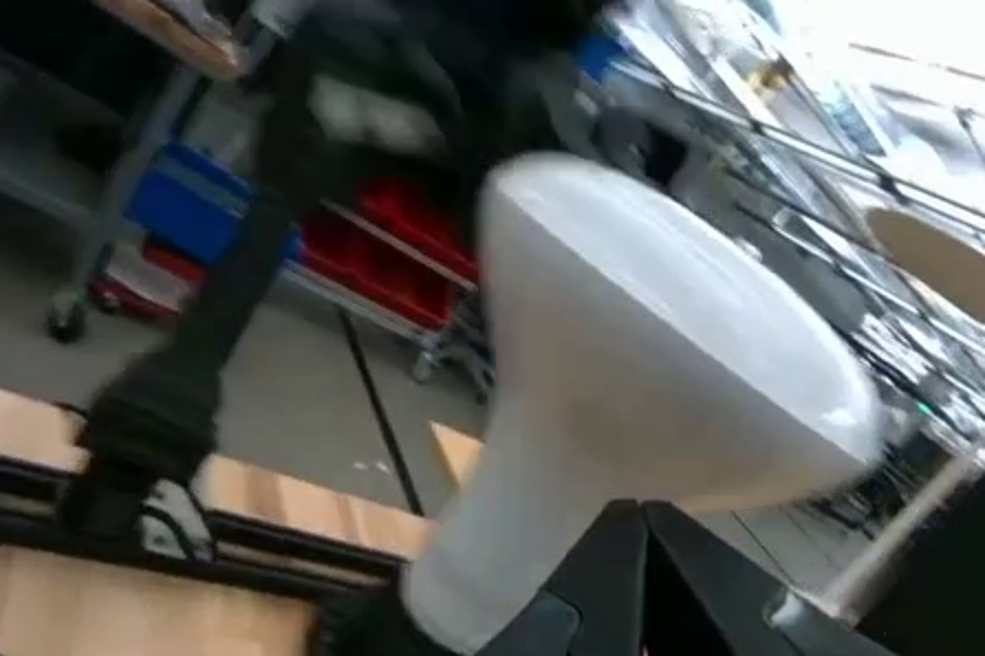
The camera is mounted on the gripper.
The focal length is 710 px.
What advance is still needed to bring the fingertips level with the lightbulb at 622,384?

2.3 centimeters.

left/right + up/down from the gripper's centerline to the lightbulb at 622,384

0.1 centimeters left / 1.4 centimeters up.

